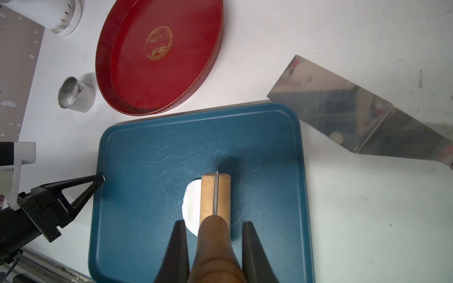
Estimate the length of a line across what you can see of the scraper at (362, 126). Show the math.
Real size ~ 7.2 cm
Opposite edges: (350, 151), (378, 96)
Size in the image = sqrt((378 - 350)**2 + (151 - 96)**2) = 62 px
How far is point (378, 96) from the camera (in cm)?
19.6
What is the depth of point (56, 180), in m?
0.38
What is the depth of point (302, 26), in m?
0.24
